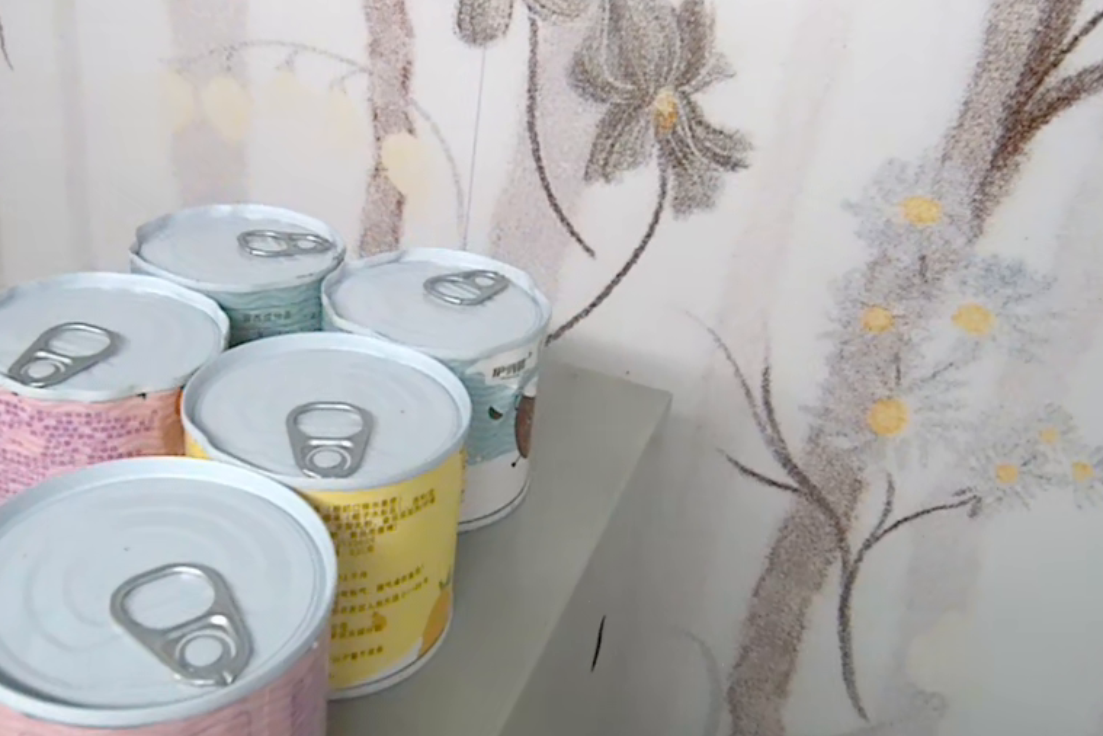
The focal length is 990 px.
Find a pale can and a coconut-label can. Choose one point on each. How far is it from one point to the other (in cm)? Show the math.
Pale can: at (452, 304), depth: about 32.1 cm
Coconut-label can: at (132, 601), depth: about 19.0 cm
Gap in the image plane: about 8.8 cm
Depth gap = 32.1 - 19.0 = 13.1 cm
Straight-line distance = sqrt(gap in the image plane^2 + depth gap^2) = sqrt(8.8^2 + 13.1^2) = 15.8 cm
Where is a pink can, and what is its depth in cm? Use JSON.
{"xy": [74, 354], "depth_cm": 27.2}
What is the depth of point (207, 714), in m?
0.168
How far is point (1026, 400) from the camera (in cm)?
46.8
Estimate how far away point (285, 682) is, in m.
0.179
